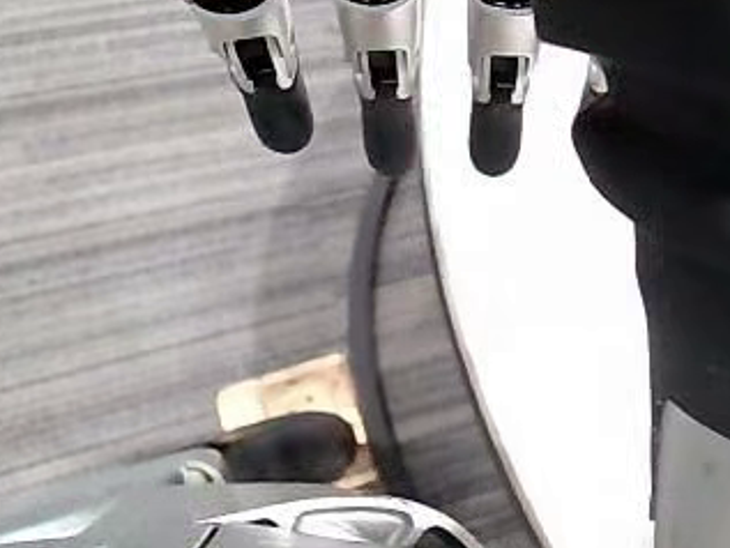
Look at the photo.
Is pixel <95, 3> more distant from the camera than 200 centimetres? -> no
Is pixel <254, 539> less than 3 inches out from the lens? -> no
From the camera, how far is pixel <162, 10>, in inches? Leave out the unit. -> 25.8
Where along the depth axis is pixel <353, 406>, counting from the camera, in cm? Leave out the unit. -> 55.4
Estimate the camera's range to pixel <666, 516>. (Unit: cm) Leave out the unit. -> 8.4
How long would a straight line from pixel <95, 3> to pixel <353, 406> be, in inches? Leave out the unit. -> 16.1
